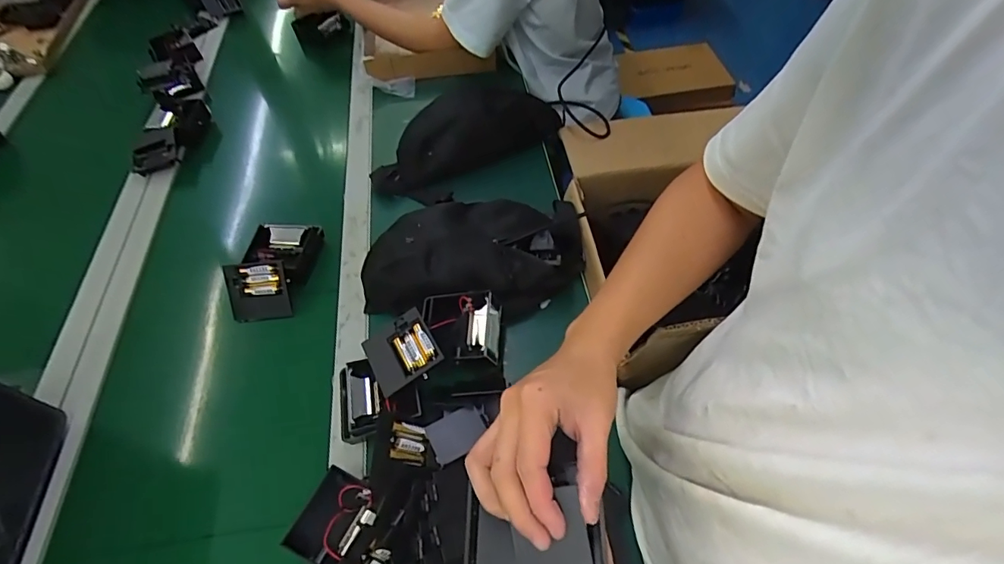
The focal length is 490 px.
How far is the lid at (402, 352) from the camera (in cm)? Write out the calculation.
Edges: (373, 372), (431, 333)
True size ≈ 8.1 cm
Apparent size = √((431 - 373)² + (372 - 333)²) = 70 px
Depth = focal length × true size / apparent size = 490 × 8.1 / 70 = 56.7 cm
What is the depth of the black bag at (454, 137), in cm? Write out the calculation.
Edges: (374, 191), (530, 94)
True size ≈ 29.4 cm
Apparent size = √((530 - 374)² + (191 - 94)²) = 184 px
Depth = focal length × true size / apparent size = 490 × 29.4 / 184 = 78.3 cm
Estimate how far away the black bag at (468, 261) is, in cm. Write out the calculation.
Edges: (363, 261), (583, 267)
True size ≈ 29.4 cm
Apparent size = √((583 - 363)² + (267 - 261)²) = 220 px
Depth = focal length × true size / apparent size = 490 × 29.4 / 220 = 65.5 cm
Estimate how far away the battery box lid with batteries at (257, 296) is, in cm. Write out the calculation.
Edges: (227, 292), (289, 292)
True size ≈ 8.4 cm
Apparent size = 289 - 227 = 62 px
Depth = focal length × true size / apparent size = 490 × 8.4 / 62 = 66.4 cm
